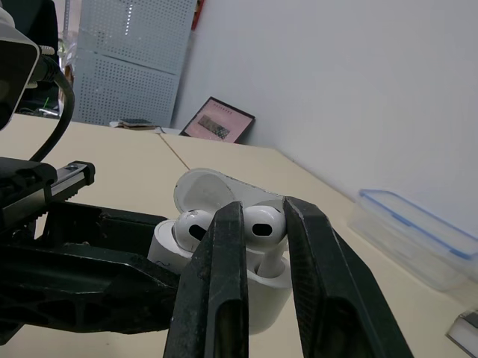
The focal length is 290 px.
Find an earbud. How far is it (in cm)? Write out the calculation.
Pixel: (191, 225)
Edges: (179, 245), (200, 210)
Span in pixels = √((200 − 179)² + (245 − 210)²) = 41 px
Physical span ≈ 1.4 cm
Depth = focal length × physical span ÷ span in pixels = 290 × 1.4 ÷ 41 = 9.9 cm
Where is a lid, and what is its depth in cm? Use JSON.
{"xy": [467, 245], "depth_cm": 46.4}
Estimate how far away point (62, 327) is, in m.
0.09
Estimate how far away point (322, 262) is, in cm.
6.5
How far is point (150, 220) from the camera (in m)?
0.13
